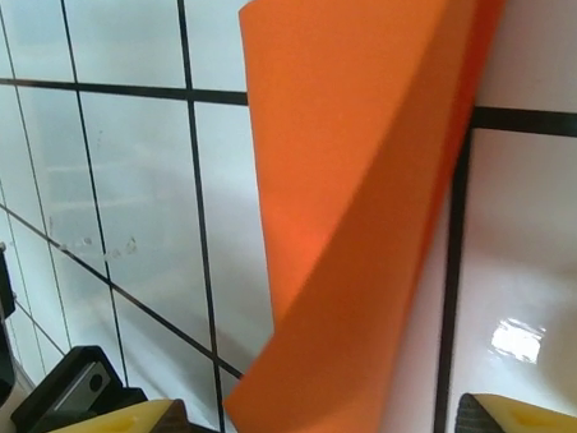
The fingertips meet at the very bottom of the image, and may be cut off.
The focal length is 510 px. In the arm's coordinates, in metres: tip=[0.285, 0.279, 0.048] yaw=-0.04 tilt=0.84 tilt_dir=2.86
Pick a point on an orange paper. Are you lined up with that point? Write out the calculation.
Orange paper: at (367, 51)
Spot straight below the gripper: (434, 354)
Error right in the picture ~ -0.014 m
Error up in the picture ~ 0.067 m
Picture right, in the arm's axes = (cos(yaw), sin(yaw)) = (cos(-0.04), sin(-0.04)) = (0.999, -0.040)
Picture up, in the arm's axes = (-sin(yaw), cos(yaw)) = (0.040, 0.999)
Move = error right * picture right + error up * picture up = -0.014 * (0.999, -0.040) + 0.067 * (0.040, 0.999) = (-0.011, 0.067) m
New position = tip + move = (0.285, 0.279) + (-0.011, 0.067) = (0.274, 0.346) m
Length of the move = sqrt((-0.011)**2 + 0.067**2) = 0.068 m
Lined up (within 0.02 m)? 0.068 >= 0.02, so no
